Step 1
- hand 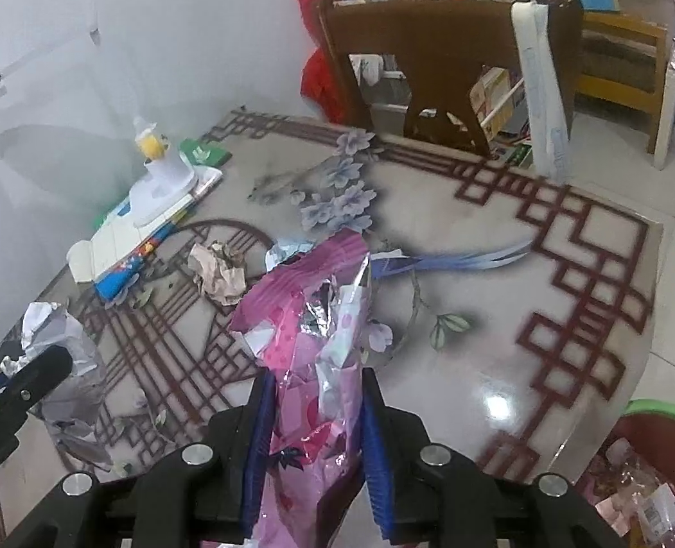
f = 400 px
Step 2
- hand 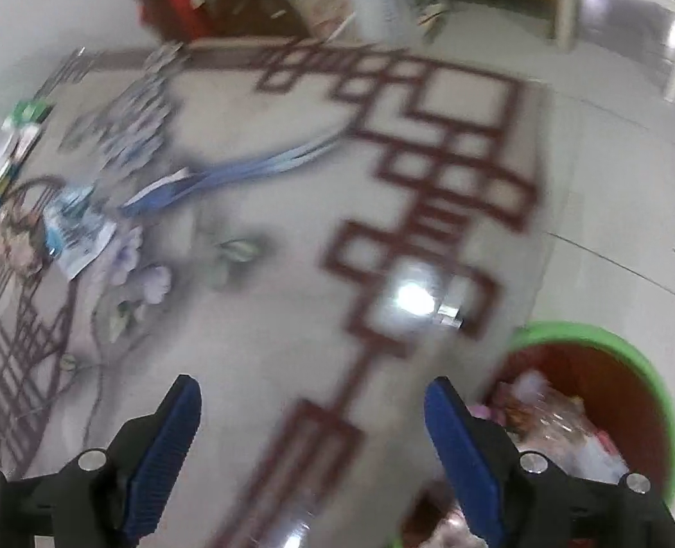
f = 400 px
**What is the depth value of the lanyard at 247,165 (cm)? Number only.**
29.3

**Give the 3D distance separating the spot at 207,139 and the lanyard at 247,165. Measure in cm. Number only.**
6.4

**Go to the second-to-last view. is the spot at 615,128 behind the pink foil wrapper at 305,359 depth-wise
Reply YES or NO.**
YES

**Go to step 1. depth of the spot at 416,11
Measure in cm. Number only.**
43.3

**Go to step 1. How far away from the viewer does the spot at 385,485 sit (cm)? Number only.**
7.4

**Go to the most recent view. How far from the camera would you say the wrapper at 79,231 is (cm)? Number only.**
29.2

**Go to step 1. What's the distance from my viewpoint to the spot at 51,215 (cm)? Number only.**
68.6

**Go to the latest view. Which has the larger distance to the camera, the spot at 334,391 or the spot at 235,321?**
spot at 235,321

